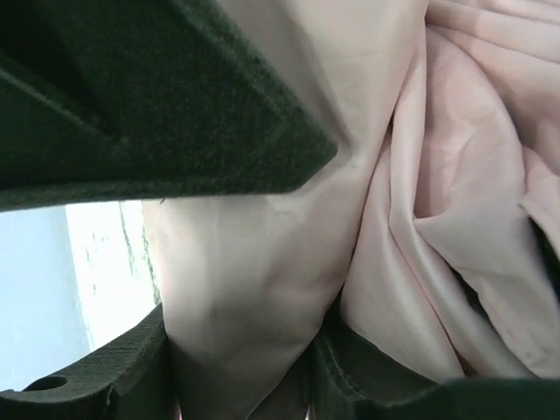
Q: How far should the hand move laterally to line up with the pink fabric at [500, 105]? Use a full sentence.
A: Measured left/right from the fingertips, the pink fabric at [500, 105] sits 2.3 inches right.
